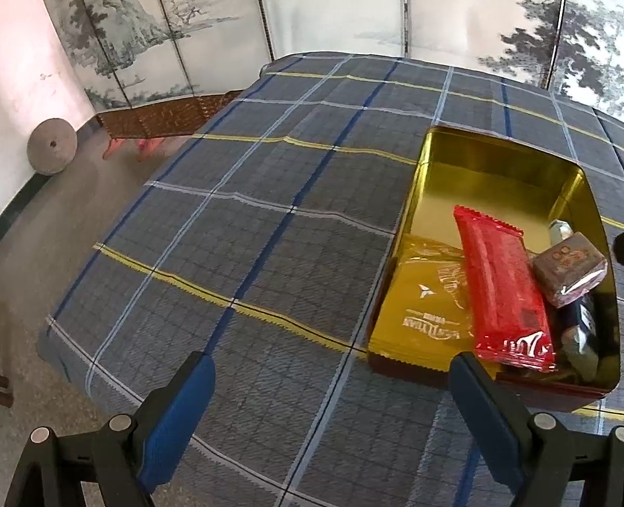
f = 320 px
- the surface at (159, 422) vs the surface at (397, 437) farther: surface at (397, 437)
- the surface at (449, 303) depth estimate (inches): 6.6
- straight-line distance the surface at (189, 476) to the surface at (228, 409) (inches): 2.4
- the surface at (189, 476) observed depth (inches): 6.7
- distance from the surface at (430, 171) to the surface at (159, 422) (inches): 12.8
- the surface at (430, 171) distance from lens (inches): 12.4
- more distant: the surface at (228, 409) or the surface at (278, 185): surface at (278, 185)
